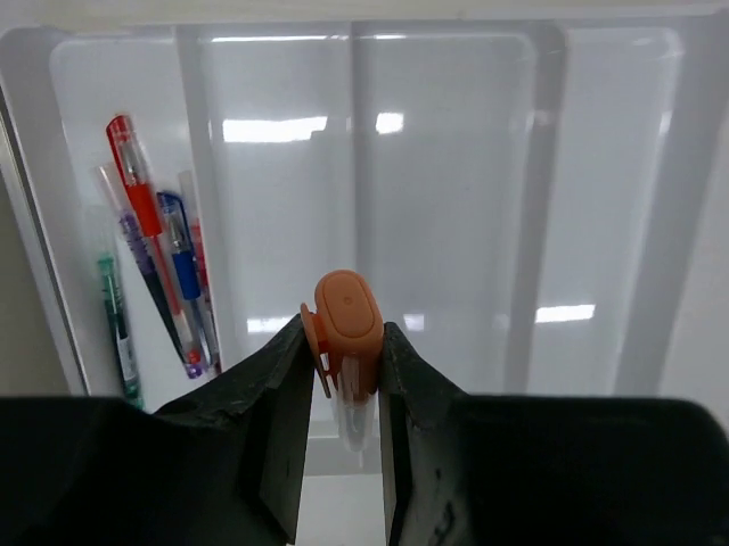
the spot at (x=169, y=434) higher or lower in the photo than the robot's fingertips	lower
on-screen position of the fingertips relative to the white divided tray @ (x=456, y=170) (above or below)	below
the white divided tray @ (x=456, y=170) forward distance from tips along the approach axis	129 mm
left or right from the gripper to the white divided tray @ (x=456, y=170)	right
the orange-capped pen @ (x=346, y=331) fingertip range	18 mm
